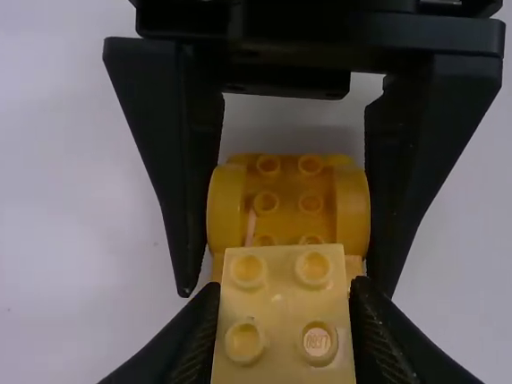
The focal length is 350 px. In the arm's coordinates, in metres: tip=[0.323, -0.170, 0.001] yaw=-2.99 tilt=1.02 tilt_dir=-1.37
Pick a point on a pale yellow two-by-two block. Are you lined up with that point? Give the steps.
Pale yellow two-by-two block: at (282, 317)
Where the gripper would land, going straight down: (286, 299)
Offset right in the image ~ -0.001 m
Offset up in the image ~ -0.005 m
Image right, in the arm's axes = (cos(yaw), sin(yaw)) = (cos(-2.99), sin(-2.99)) = (-0.989, -0.151)
Image up, in the arm's axes = (-sin(yaw), cos(yaw)) = (0.151, -0.989)
Move = offset right * image right + offset up * image up = -0.001 * (-0.989, -0.151) + (-0.005) * (0.151, -0.989) = (0.000, 0.005) m
Target = tip + move = (0.323, -0.170) + (0.000, 0.005) = (0.323, -0.165) m
Length of the move = sqrt(0.000**2 + 0.005**2) = 0.005 m
Lined up (within 0.02 m)? 0.005 < 0.02, so yes
